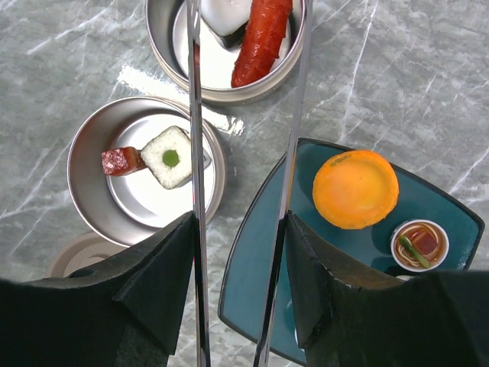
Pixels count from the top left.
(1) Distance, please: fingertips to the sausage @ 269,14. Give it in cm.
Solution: 14.6 centimeters
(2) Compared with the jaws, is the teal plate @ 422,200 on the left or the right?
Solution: Right
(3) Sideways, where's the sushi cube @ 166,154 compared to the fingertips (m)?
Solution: 0.061 meters to the left
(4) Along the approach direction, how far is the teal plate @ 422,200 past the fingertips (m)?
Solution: 0.064 meters
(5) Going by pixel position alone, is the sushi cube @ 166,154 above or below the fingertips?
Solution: Above
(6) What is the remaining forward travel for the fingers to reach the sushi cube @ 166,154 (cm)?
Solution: 8.6 centimeters
